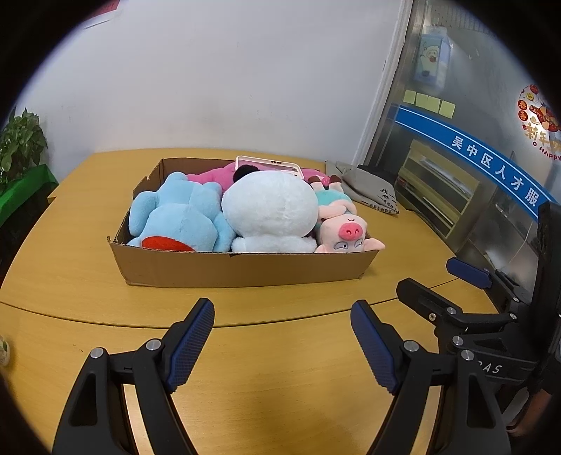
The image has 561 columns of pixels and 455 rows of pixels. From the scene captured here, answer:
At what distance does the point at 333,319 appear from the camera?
1.117 feet

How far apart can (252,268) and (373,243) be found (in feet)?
0.744

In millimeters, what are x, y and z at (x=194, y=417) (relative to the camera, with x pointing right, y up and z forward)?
(-104, -206, 178)

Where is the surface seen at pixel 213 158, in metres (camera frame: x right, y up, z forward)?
(-0.270, 0.332, 0.770)

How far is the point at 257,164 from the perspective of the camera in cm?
46.5

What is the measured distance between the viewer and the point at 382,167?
1.065m

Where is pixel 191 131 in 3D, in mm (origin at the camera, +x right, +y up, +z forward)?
(-385, 474, 775)

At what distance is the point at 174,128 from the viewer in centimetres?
73.9

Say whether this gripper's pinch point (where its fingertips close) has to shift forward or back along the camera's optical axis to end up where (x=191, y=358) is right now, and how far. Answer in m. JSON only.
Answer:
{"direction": "back", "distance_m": 0.046}

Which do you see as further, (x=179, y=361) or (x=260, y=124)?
(x=260, y=124)

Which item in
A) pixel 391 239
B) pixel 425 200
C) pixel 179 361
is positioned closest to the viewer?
pixel 179 361

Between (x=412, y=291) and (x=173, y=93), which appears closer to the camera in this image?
(x=412, y=291)

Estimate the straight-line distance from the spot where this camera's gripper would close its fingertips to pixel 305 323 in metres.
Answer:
0.218

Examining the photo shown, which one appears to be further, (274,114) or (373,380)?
(274,114)

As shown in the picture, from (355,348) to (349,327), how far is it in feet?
0.133

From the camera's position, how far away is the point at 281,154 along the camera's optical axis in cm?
97.1

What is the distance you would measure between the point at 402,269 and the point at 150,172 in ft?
2.653

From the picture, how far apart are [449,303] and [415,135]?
3.494ft

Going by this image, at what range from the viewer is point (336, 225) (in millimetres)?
373

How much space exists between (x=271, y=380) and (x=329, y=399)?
8.5 centimetres

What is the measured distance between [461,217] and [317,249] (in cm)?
73.2

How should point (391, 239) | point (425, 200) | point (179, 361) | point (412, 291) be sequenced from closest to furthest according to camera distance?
point (179, 361), point (412, 291), point (391, 239), point (425, 200)

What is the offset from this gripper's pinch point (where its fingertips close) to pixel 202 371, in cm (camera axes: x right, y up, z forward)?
(-10.2, -13.0, 9.8)

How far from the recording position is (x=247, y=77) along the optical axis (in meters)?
0.684

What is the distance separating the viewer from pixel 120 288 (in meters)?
0.276

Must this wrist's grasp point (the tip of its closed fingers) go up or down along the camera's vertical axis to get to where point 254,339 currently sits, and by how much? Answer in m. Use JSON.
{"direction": "down", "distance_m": 0.102}

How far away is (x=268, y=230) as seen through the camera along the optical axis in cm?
32.7
